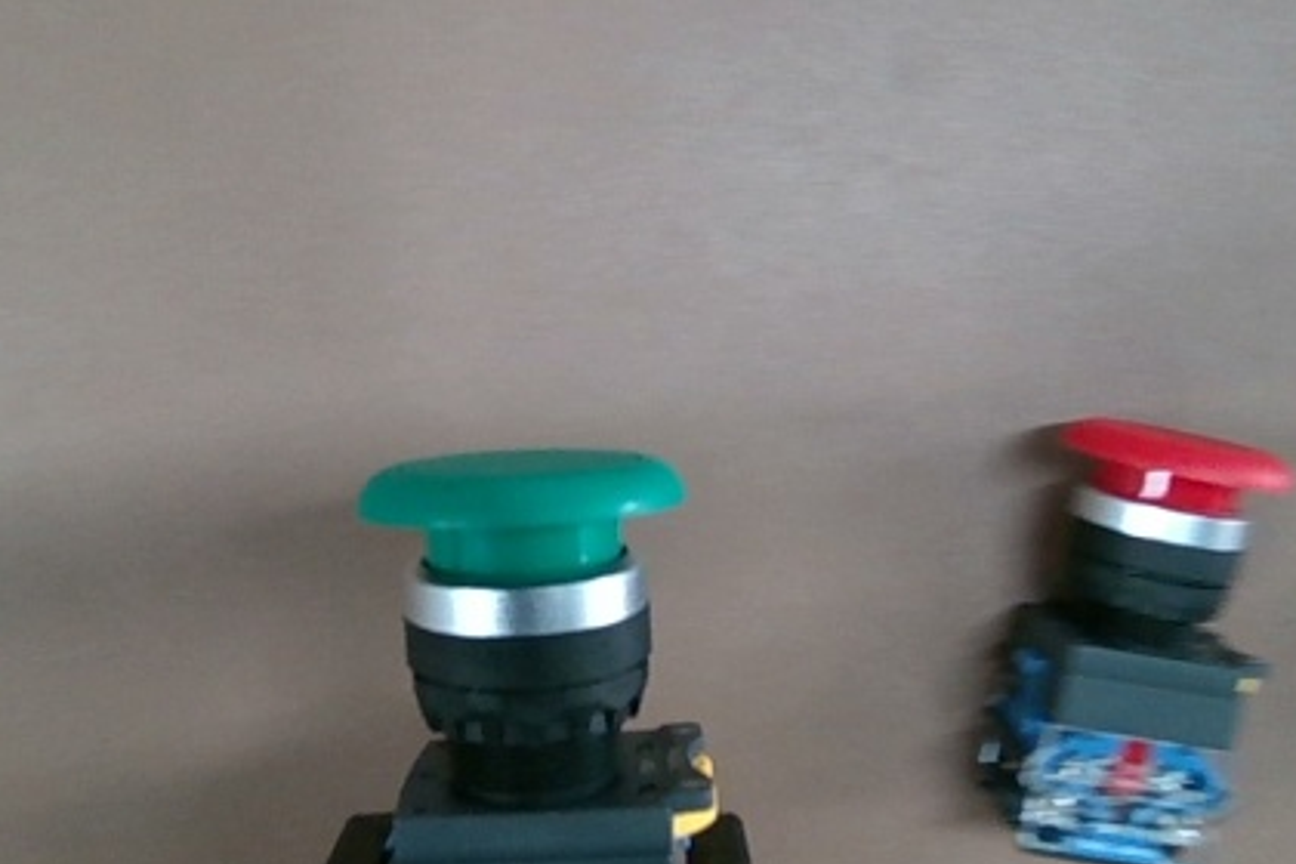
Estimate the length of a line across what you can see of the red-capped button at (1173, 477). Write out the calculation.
Real size ≈ 1.4 cm
Opposite edges: (1167, 508), (1184, 433)
Size in pixels = √((1184 - 1167)² + (508 - 433)²) = 77 px
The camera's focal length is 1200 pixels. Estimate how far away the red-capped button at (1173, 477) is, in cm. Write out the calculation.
Depth = focal length × real size / size in pixels = 1200 × 1.4 / 77 = 21.8 cm
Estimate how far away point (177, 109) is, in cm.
22.3
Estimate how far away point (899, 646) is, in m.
0.232
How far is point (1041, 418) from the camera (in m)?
0.228
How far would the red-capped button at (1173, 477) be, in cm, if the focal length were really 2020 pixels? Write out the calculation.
Depth = focal length × real size / size in pixels = 2020 × 1.4 / 77 = 36.7 cm
